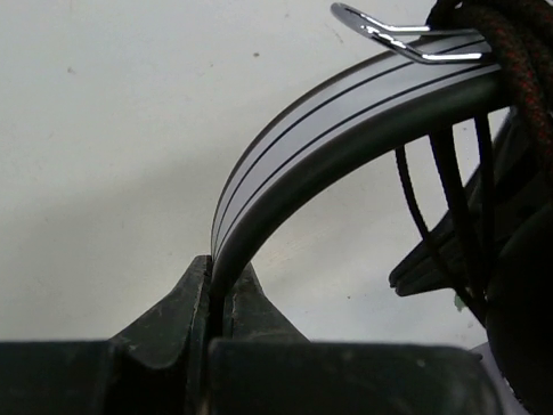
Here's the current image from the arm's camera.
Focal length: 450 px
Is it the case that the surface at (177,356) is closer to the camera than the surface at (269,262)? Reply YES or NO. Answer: YES.
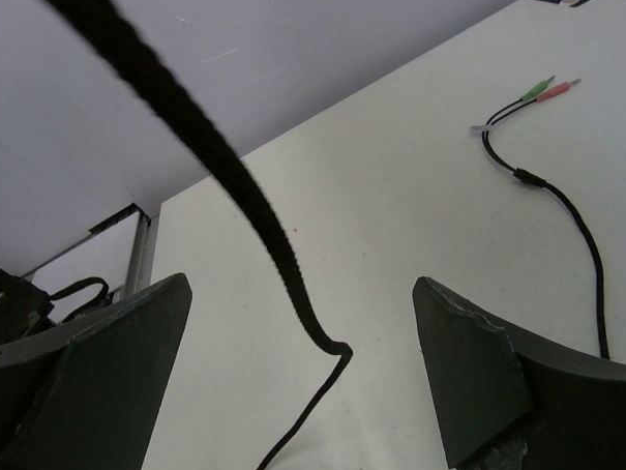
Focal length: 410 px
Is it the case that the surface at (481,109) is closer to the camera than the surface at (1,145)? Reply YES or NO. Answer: YES.
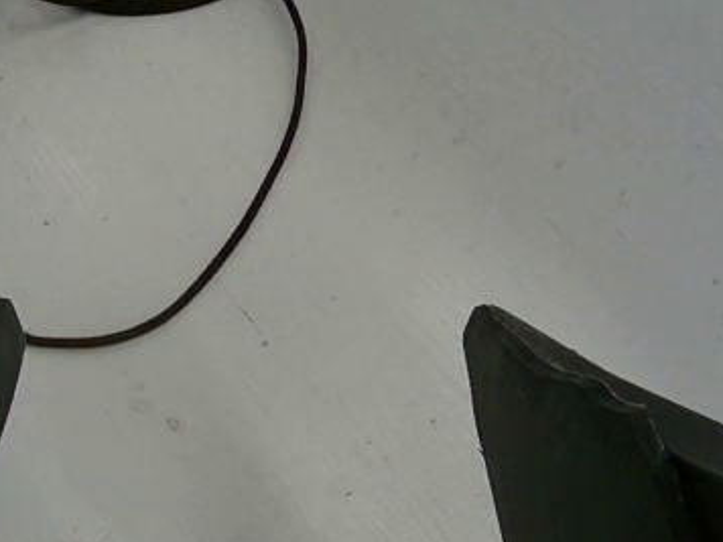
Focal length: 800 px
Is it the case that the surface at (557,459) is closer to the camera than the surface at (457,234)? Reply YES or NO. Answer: YES.
